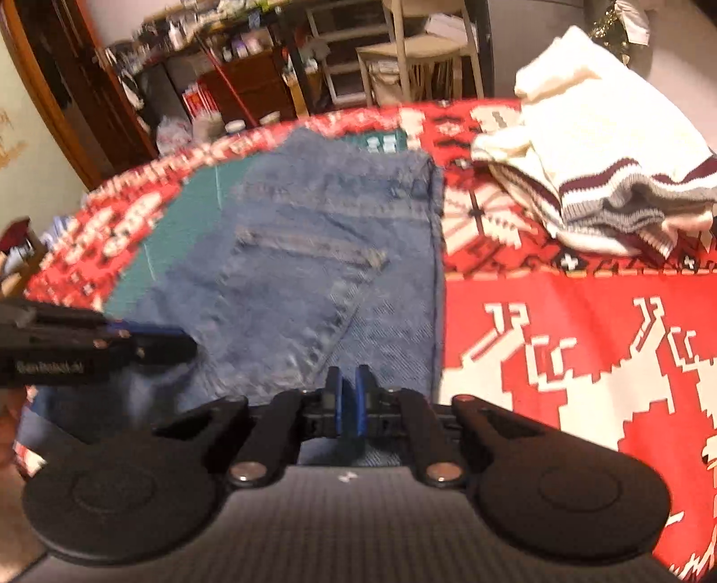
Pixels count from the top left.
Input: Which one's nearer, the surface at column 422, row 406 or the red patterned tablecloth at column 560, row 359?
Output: surface at column 422, row 406
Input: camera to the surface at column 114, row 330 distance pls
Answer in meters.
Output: 0.151
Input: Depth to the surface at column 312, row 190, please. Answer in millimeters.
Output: 260
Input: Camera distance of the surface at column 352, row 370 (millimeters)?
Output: 173
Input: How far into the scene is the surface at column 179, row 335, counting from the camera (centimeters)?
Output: 18.7
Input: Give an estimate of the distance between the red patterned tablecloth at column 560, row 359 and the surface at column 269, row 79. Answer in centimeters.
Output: 195.6
